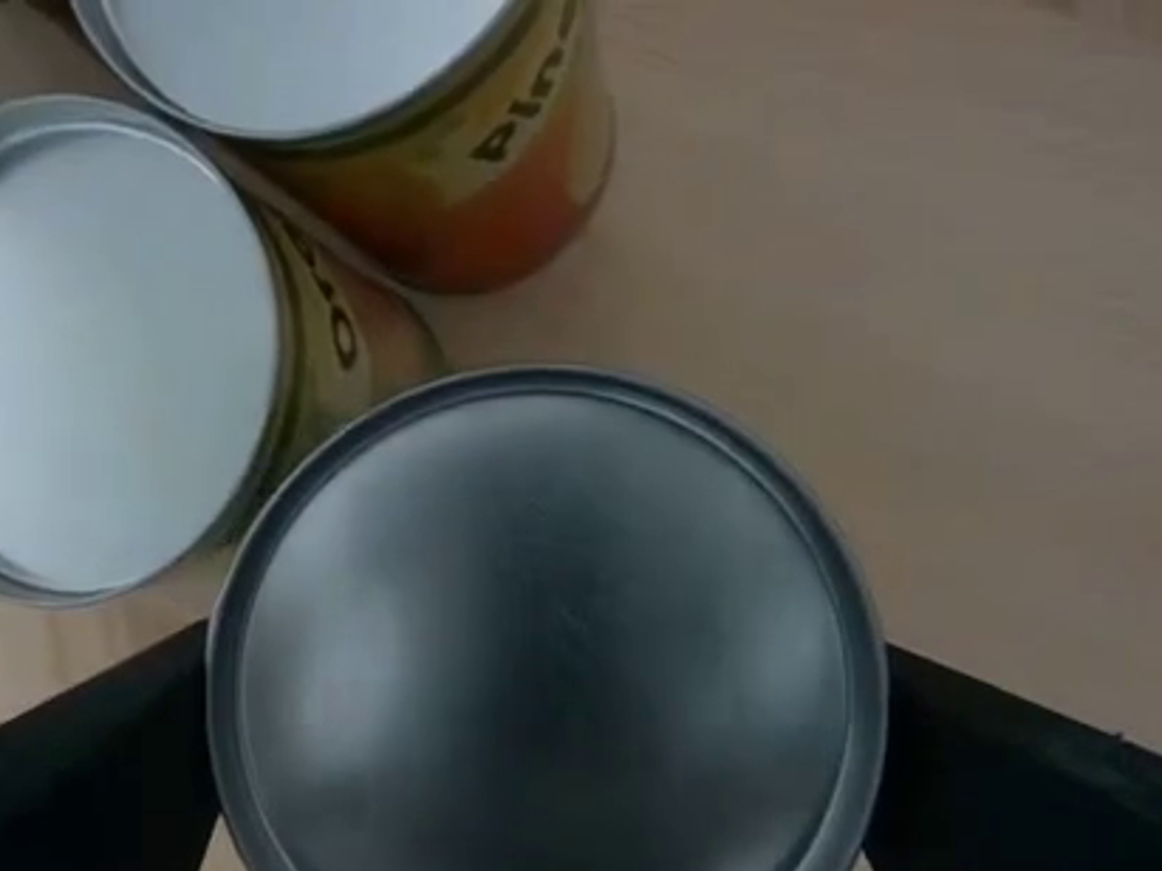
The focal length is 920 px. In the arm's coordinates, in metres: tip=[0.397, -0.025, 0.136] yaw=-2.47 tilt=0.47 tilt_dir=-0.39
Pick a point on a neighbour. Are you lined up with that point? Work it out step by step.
Neighbour: pixel (66, 349)
Spot straight below the gripper: (548, 676)
Error right in the picture ~ -0.060 m
Error up in the picture ~ 0.042 m
Picture right, in the arm's axes = (cos(yaw), sin(yaw)) = (cos(-2.47), sin(-2.47)) = (-0.783, -0.622)
Picture up, in the arm's axes = (-sin(yaw), cos(yaw)) = (0.622, -0.783)
Move = error right * picture right + error up * picture up = -0.060 * (-0.783, -0.622) + 0.042 * (0.622, -0.783) = (0.073, 0.004) m
Goal = tip + move = (0.397, -0.025) + (0.073, 0.004) = (0.470, -0.021) m
Length of the move = sqrt(0.073**2 + 0.004**2) = 0.073 m
Lined up (within 0.02 m)? 0.073 >= 0.02, so no
